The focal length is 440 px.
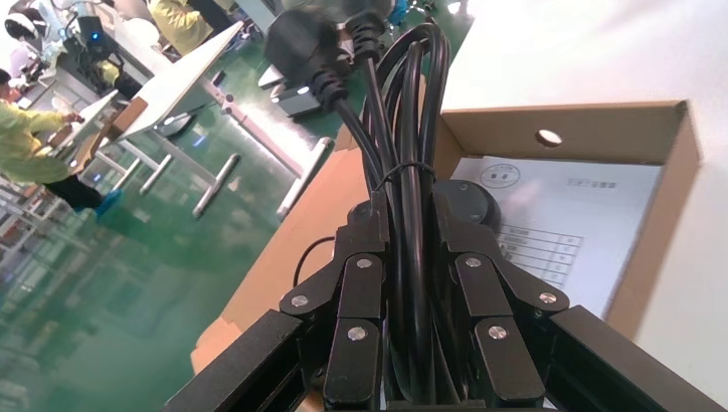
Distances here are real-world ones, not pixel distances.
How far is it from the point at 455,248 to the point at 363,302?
36 millimetres

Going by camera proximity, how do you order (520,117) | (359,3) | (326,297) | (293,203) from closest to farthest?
(326,297), (359,3), (520,117), (293,203)

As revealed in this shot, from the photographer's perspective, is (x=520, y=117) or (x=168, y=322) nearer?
(x=520, y=117)

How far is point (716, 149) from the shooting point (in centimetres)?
22.9

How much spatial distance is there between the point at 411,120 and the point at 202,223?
7.882ft

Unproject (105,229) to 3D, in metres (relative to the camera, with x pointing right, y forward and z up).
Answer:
(-2.051, 3.542, -0.188)

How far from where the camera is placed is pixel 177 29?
138.09 inches

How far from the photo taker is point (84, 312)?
9.026ft

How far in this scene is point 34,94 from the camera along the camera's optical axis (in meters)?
3.48

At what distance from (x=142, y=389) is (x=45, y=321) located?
189.5cm

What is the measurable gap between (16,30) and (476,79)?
3977mm

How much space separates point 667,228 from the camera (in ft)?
0.70

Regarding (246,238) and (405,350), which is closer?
(405,350)

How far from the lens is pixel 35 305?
350.8 cm

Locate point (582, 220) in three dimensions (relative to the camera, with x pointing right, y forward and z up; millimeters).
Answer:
(132, 257, -9)

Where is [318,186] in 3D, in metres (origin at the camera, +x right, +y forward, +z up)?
(-0.050, 0.488, 0.022)

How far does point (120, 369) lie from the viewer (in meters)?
2.02

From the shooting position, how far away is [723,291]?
191 mm

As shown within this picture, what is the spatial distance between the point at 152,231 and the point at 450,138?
9.406 ft

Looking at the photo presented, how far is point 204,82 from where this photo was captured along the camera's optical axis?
158.5cm

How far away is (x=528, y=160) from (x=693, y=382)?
6.85 inches

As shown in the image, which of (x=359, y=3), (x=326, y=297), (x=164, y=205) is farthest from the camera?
(x=164, y=205)

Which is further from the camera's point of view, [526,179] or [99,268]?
[99,268]
